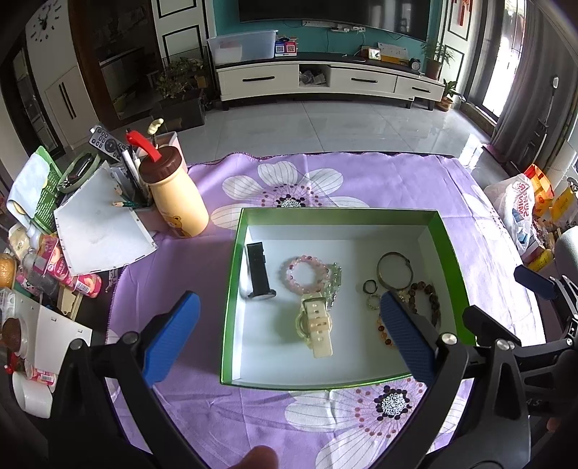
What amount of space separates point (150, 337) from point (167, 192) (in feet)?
0.78

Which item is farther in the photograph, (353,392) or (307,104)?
(307,104)

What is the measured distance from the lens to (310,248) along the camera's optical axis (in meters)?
0.32

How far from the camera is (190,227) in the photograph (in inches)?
12.56

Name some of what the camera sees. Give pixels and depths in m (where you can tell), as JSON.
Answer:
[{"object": "green box", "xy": [449, 249], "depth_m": 0.236}, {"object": "brown lid", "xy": [161, 169], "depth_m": 0.233}, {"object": "pink bead bracelet", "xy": [305, 274]}, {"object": "cream watch", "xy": [317, 327], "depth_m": 0.202}, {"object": "black watch", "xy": [258, 271], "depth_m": 0.248}, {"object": "metal bangle", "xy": [394, 265]}]

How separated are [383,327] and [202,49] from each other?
2.04m

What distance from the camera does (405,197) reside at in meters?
0.38

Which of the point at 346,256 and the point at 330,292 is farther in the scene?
the point at 346,256

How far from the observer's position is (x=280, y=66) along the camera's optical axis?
129.3 centimetres

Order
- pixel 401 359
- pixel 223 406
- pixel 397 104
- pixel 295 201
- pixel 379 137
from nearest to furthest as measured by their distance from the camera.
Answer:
pixel 223 406 → pixel 401 359 → pixel 295 201 → pixel 379 137 → pixel 397 104

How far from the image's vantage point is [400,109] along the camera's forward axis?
5.332 feet

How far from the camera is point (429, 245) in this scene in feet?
0.94

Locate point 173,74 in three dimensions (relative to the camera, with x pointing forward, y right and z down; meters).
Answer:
(1.230, -0.892, -1.187)

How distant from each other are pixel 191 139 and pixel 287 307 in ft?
4.76

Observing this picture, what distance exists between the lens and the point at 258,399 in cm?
20.1

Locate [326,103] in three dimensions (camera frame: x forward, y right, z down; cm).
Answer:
(159.1, 30.2, -102.5)

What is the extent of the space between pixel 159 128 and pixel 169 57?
674mm

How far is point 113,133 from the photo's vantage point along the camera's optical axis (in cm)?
162.3
